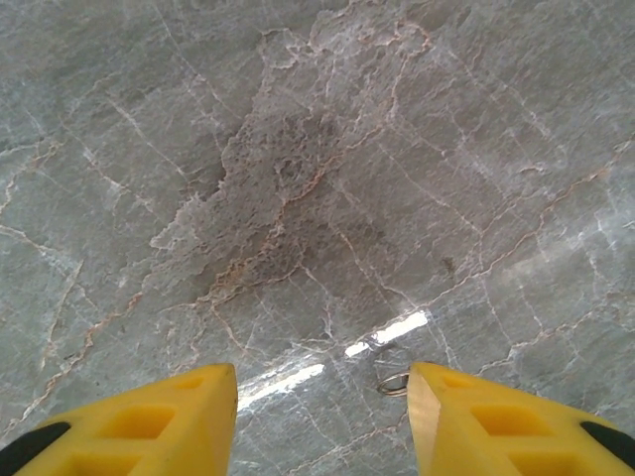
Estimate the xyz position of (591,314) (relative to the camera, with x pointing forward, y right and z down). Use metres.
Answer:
(0.129, 0.090, 0.027)

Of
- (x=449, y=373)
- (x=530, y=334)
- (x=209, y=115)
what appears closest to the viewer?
(x=449, y=373)

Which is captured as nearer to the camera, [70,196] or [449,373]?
[449,373]

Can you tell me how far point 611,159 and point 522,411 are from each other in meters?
0.091

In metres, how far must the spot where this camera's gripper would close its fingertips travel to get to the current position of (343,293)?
0.032

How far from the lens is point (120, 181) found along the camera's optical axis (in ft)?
0.350

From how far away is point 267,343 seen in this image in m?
0.120

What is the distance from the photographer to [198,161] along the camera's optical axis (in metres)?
0.108

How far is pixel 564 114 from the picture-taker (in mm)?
114

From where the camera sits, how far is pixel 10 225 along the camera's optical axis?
106 millimetres

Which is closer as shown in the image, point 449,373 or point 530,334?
point 449,373

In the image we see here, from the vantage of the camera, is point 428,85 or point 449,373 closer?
point 449,373

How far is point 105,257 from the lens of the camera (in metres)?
0.110

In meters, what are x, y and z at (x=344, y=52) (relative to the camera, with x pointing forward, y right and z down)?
(0.105, 0.006, -0.050)

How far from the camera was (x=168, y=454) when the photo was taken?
0.057m

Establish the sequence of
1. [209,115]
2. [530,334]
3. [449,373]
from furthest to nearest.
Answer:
[530,334] → [209,115] → [449,373]

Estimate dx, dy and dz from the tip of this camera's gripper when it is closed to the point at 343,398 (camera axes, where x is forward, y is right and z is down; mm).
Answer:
(33, 7, 18)

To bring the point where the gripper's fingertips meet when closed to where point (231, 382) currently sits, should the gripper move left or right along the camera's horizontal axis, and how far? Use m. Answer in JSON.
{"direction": "left", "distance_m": 0.021}

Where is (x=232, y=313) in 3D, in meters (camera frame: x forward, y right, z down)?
(0.117, -0.027, 0.024)

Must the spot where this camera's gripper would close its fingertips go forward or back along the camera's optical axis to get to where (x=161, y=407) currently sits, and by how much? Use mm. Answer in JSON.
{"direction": "back", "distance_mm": 22}

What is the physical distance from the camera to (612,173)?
11.9 centimetres

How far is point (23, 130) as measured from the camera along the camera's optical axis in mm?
102

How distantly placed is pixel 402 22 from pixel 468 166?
0.044 meters

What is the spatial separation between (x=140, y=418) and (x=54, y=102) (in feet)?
0.275

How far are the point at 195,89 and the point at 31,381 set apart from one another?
10.0 cm

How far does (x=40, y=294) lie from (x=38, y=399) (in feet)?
0.111
